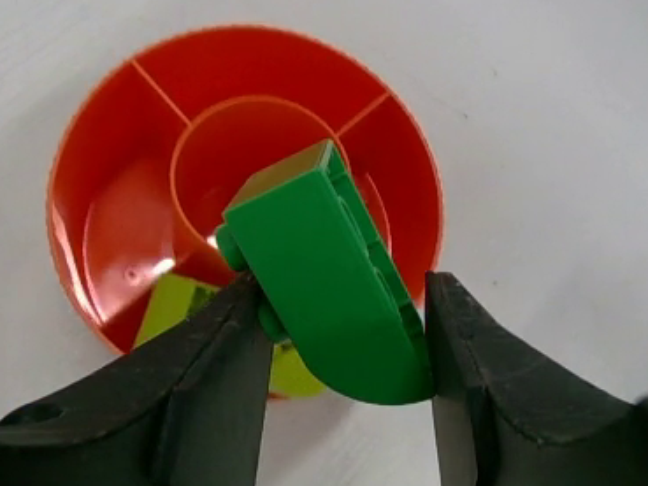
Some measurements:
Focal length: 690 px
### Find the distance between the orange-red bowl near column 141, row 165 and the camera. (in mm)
328

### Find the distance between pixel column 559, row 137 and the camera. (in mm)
402

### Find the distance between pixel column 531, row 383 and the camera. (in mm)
82

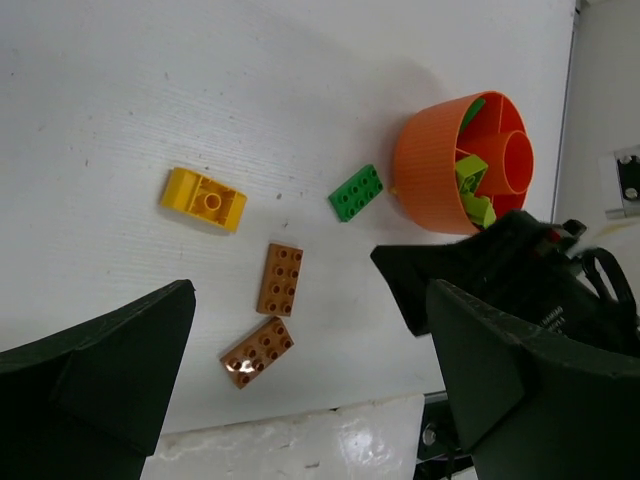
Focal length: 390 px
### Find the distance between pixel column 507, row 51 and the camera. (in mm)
579

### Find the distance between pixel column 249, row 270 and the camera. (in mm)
345

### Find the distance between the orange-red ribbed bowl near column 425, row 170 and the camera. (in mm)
384

